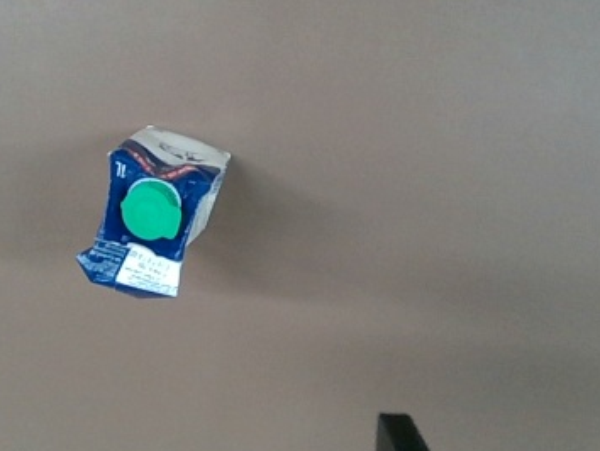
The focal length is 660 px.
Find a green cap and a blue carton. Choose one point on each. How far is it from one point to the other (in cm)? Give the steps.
Green cap: pixel (151, 204), depth ≈ 35.9 cm
Blue carton: pixel (166, 175), depth ≈ 37.8 cm
Offset across the image ≈ 1.7 cm
Depth offset = 37.8 - 35.9 = 1.9 cm
Total distance = sqrt(offset across the image^2 + depth offset^2) = sqrt(1.7^2 + 1.9^2) = 2.5 cm
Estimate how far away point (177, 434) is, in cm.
59.5
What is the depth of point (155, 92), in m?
0.551
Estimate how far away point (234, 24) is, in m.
0.540
